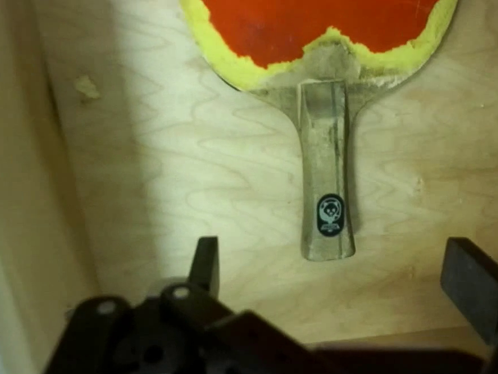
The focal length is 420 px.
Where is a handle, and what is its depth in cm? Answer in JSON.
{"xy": [328, 240], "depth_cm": 25.1}
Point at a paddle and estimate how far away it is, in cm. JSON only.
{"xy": [315, 54], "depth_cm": 22.5}
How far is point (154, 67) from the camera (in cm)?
22.9
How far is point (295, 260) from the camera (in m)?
0.27
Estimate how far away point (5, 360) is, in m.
0.16
